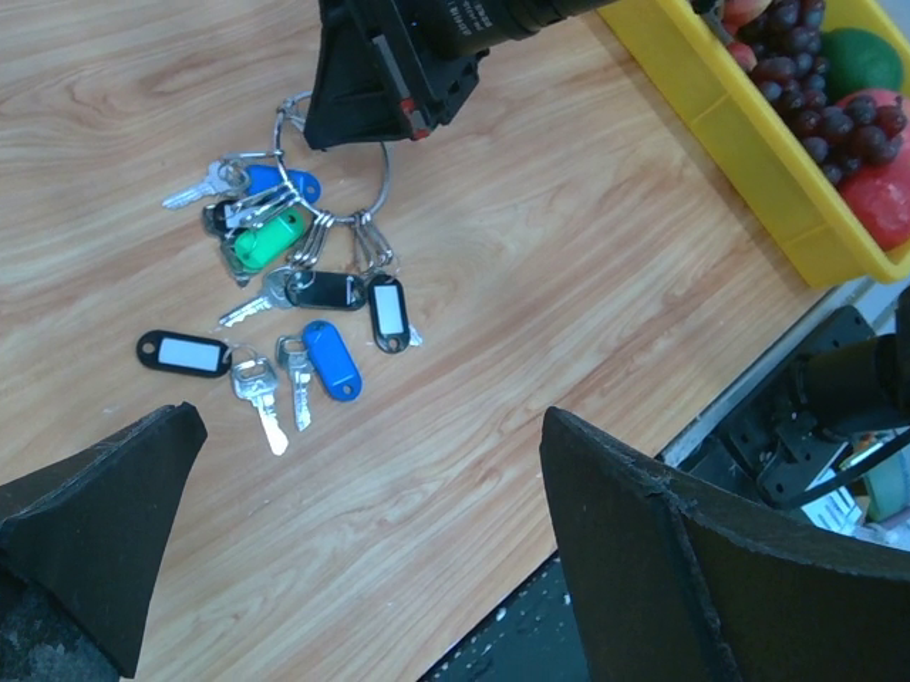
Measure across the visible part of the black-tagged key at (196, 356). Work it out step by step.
Actual span ≈ 4.8 cm
Edges: (136, 346), (230, 362)
Span in the image = √((230 − 136)² + (362 − 346)²) = 95 px
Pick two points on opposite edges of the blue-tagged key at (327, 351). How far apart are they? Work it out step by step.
Actual span ≈ 4.9 cm
Edges: (313, 321), (350, 400)
Span in the image = √((350 − 313)² + (400 − 321)²) = 87 px
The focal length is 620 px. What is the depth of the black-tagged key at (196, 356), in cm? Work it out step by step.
Depth = focal length × actual span ÷ span in the image = 620 × 4.8 ÷ 95 = 31.3 cm
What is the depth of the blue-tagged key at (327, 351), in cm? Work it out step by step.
Depth = focal length × actual span ÷ span in the image = 620 × 4.9 ÷ 87 = 34.9 cm
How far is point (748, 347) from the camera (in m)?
0.46
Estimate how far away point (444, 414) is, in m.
0.36
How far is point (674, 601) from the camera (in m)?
0.09
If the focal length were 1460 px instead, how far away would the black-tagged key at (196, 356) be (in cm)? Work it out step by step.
Depth = focal length × actual span ÷ span in the image = 1460 × 4.8 ÷ 95 = 73.8 cm
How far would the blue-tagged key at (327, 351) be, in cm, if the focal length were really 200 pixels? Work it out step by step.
Depth = focal length × actual span ÷ span in the image = 200 × 4.9 ÷ 87 = 11.3 cm
